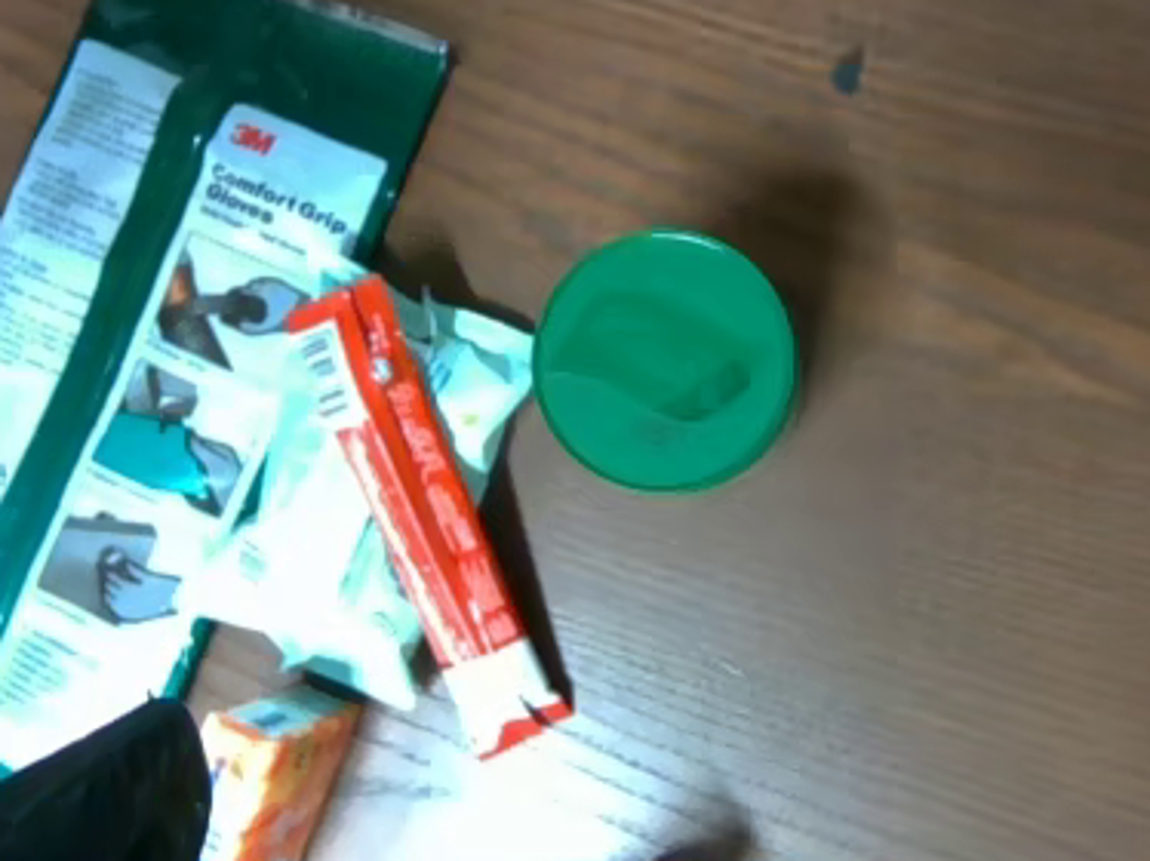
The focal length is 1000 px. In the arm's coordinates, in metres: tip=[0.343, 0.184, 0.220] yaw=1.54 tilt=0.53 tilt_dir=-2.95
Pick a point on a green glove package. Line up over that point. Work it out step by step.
Green glove package: pixel (226, 142)
Where the gripper would land: (786, 590)
Gap right in the picture ≈ -0.191 m
Gap up in the picture ≈ 0.149 m
Picture right, in the arm's axes = (cos(yaw), sin(yaw)) = (cos(1.54), sin(1.54)) = (0.031, 1.000)
Picture up, in the arm's axes = (-sin(yaw), cos(yaw)) = (-1.000, 0.031)
Move = gap right × picture right + gap up × picture up = -0.191 × (0.031, 1.000) + 0.149 × (-1.000, 0.031) = (-0.155, -0.186) m
Goal = tip + move = (0.343, 0.184) + (-0.155, -0.186) = (0.188, -0.002) m
Length of the move = √((-0.155)² + (-0.186)²) = 0.242 m
Lined up before the move (within 0.02 m)? 0.242 ≥ 0.02, so no
